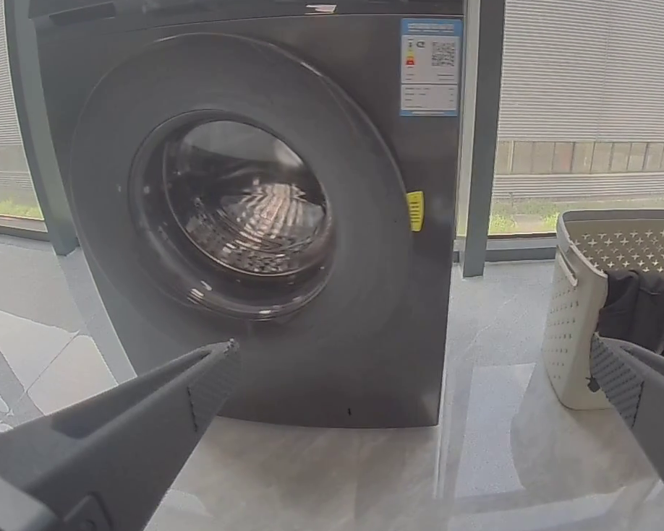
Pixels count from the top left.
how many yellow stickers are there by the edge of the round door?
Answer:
there is one yellow sticker.
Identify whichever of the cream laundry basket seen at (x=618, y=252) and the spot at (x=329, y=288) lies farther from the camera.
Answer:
The cream laundry basket seen at (x=618, y=252).
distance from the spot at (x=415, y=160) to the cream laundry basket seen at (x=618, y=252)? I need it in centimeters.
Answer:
Approximately 61.0 centimetres.
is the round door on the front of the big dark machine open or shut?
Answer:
the round door is shut.
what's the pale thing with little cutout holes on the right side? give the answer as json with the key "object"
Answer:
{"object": "laundry basket"}
